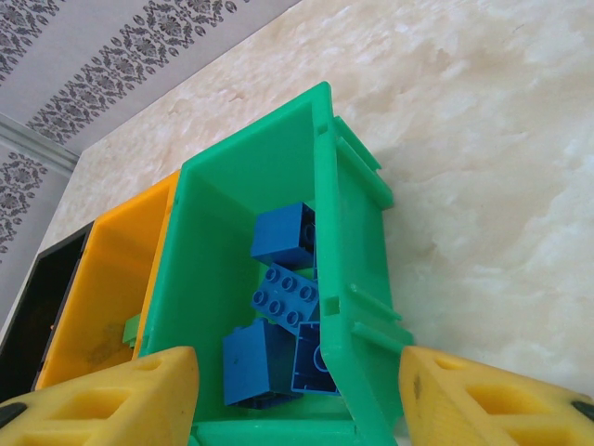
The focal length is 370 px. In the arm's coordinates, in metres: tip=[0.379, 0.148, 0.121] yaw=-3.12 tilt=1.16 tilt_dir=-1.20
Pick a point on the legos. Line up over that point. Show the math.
Legos: at (283, 233)
Where the gripper would land: (446, 408)
Error right in the picture: about -0.066 m
Error up in the picture: about 0.102 m
Picture right, in the arm's axes = (cos(yaw), sin(yaw)) = (cos(-3.12), sin(-3.12)) = (-1.000, -0.022)
Picture up, in the arm's axes = (-sin(yaw), cos(yaw)) = (0.022, -1.000)
Move = error right * picture right + error up * picture up = -0.066 * (-1.000, -0.022) + 0.102 * (0.022, -1.000) = (0.068, -0.101) m
New position = tip + move = (0.379, 0.148) + (0.068, -0.101) = (0.447, 0.047) m
Distance to move = sqrt(0.068^2 + (-0.101)^2) = 0.122 m
Already lined up (within 0.02 m)? 0.122 >= 0.02, so no
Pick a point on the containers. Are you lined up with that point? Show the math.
Containers: at (224, 214)
Where the gripper would land: (446, 408)
Error right in the picture: about -0.111 m
Error up in the picture: about 0.130 m
Picture right, in the arm's axes = (cos(yaw), sin(yaw)) = (cos(-3.12), sin(-3.12)) = (-1.000, -0.022)
Picture up, in the arm's axes = (-sin(yaw), cos(yaw)) = (0.022, -1.000)
Move = error right * picture right + error up * picture up = -0.111 * (-1.000, -0.022) + 0.130 * (0.022, -1.000) = (0.114, -0.128) m
New position = tip + move = (0.379, 0.148) + (0.114, -0.128) = (0.493, 0.020) m
Distance to move = sqrt(0.114^2 + (-0.128)^2) = 0.171 m
Lined up (within 0.02 m)? 0.171 >= 0.02, so no
